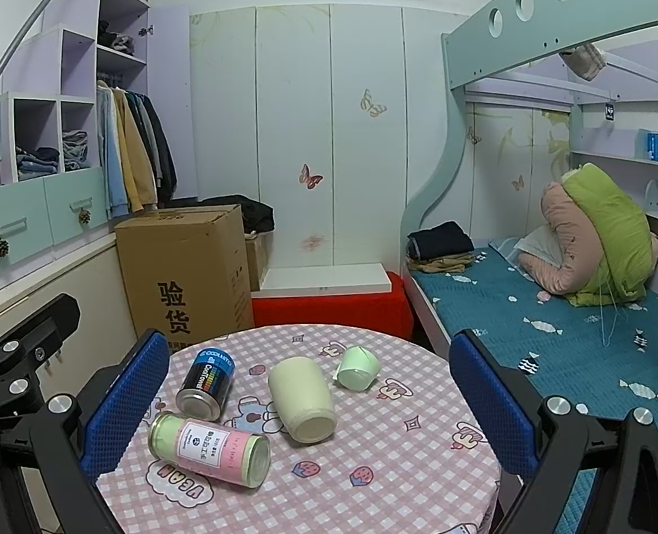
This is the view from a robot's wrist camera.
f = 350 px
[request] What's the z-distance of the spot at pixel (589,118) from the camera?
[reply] approx. 1.54 m
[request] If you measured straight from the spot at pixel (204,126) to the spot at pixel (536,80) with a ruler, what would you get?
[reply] approx. 1.72 m
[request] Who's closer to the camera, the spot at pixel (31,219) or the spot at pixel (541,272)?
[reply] the spot at pixel (31,219)
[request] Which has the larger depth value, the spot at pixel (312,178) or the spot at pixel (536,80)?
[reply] the spot at pixel (312,178)
